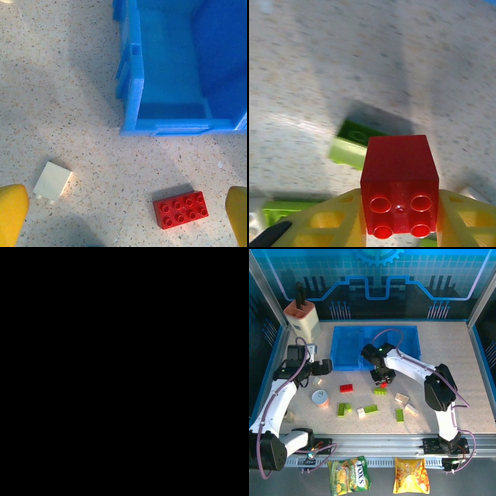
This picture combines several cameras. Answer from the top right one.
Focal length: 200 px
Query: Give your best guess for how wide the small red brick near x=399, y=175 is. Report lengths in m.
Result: 0.031 m or so.
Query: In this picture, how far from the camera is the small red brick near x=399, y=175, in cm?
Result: Somewhere near 8.2 cm.
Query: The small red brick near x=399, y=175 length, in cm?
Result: close to 4.7 cm
